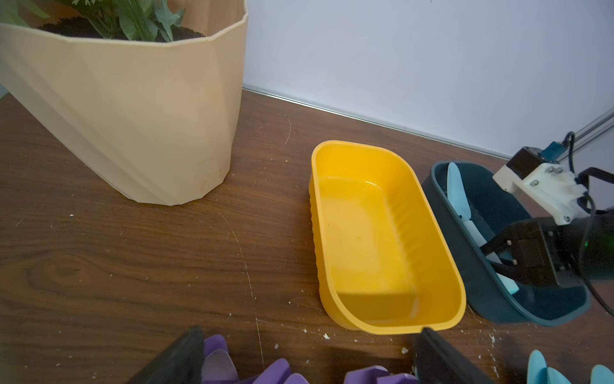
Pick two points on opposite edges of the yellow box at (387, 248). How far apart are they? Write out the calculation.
Physical span ≈ 24.6 cm
Edges: (376, 147), (397, 333)
Span in pixels = √((397 − 376)² + (333 − 147)²) = 187 px
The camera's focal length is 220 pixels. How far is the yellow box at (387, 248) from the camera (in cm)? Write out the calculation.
Depth = focal length × physical span ÷ span in pixels = 220 × 24.6 ÷ 187 = 28.9 cm
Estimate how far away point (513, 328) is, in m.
0.31
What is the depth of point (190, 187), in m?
0.26
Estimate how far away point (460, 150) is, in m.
0.55
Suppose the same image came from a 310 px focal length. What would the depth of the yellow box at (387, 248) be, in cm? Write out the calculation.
Depth = focal length × physical span ÷ span in pixels = 310 × 24.6 ÷ 187 = 40.8 cm
